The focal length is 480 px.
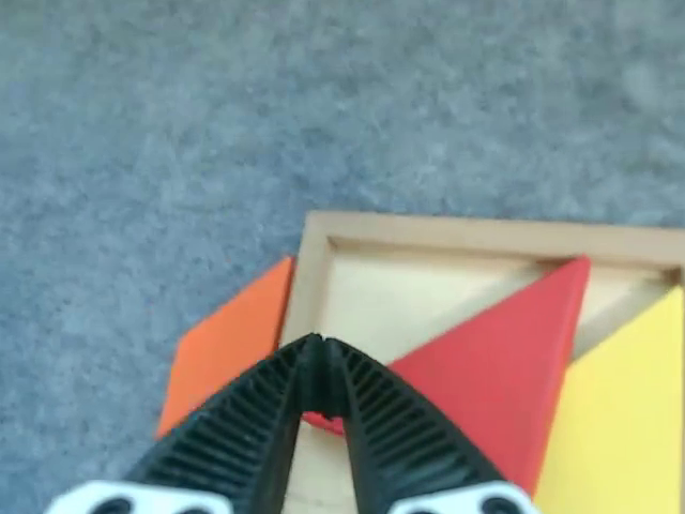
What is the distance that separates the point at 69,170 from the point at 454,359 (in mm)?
192

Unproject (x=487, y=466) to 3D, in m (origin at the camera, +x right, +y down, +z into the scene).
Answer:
(0.023, 0.036, 0.084)

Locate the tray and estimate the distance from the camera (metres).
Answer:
[313,267], 0.160 metres

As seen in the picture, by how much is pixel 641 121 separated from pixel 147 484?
16.2 centimetres

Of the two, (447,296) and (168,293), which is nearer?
(447,296)

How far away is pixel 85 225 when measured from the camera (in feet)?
0.681

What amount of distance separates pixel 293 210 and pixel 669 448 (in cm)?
13.3

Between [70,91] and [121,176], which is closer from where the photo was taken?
[121,176]

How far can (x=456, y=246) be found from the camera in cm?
14.7

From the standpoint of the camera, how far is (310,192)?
0.584 feet

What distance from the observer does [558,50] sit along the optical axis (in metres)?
0.165

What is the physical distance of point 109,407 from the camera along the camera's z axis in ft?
0.584

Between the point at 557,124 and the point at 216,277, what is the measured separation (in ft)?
0.425

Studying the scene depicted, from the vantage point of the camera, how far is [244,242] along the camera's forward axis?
0.592 feet

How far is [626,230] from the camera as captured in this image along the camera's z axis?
13.5cm

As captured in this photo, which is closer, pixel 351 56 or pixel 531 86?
pixel 531 86

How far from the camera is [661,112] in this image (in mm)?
149

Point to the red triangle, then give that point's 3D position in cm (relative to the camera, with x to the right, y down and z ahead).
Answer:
[493, 363], at (3.7, 2.9, 13.1)

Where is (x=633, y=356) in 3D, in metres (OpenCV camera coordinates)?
(0.073, 0.026, 0.127)
